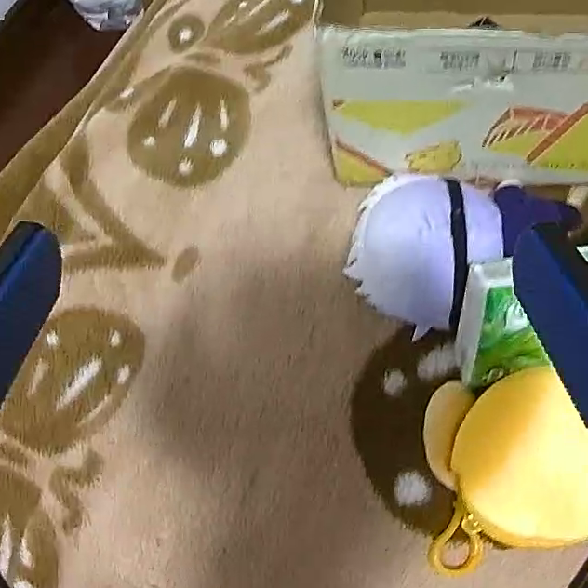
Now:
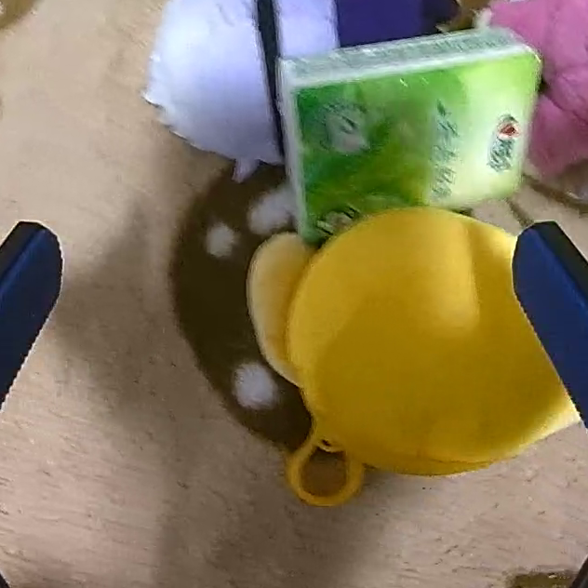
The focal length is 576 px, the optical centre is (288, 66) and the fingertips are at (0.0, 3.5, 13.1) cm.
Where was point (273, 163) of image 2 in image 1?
[442, 329]
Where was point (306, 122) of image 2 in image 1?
[492, 310]
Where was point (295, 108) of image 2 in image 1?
[484, 299]
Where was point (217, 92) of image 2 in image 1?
[414, 278]
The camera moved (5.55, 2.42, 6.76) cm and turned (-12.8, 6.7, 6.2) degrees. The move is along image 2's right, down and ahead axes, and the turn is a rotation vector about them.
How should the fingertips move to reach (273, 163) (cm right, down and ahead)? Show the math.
In image 1: (442, 329)
Lens distortion: too large to triangulate
Estimated depth ≈ 19.7 cm
Right of the camera = (x - centre x) × depth / focal length = (273 - 288) × 19.7 / 576 = -0.5 cm
Down from the camera = (y - centre y) × depth / focal length = (163 - 66) × 19.7 / 576 = 3.3 cm
Offset = (right, down, depth) - fingertips = (-0.5, 3.3, 19.7) - (0.0, 3.5, 13.1) = (-0.5, -0.2, 6.6) cm
Would the fingertips close on that exact spot? no
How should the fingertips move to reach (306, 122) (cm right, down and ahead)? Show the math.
In image 1: (492, 310)
Lens distortion: too large to triangulate
Estimated depth ≈ 15.0 cm
Right of the camera = (x - centre x) × depth / focal length = (306 - 288) × 15.0 / 576 = 0.5 cm
Down from the camera = (y - centre y) × depth / focal length = (122 - 66) × 15.0 / 576 = 1.5 cm
Offset = (right, down, depth) - fingertips = (0.5, 1.5, 15.0) - (0.0, 3.5, 13.1) = (0.5, -2.0, 1.9) cm
Would the fingertips close on that exact spot? no
